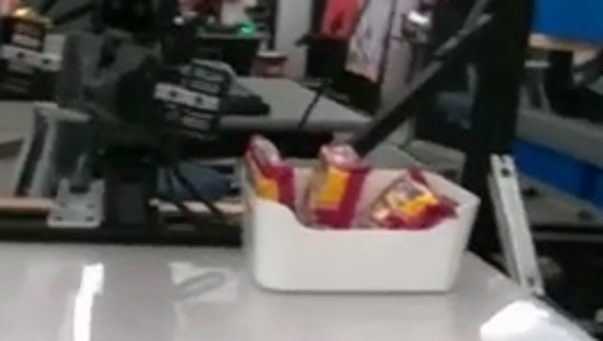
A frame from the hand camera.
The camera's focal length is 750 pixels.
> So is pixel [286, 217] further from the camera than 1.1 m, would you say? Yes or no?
No.
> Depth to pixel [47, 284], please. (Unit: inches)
I'd estimate 24.1 in.
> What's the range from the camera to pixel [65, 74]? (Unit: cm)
I'd say 55.2 cm.
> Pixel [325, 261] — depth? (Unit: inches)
Looks like 25.5 in.
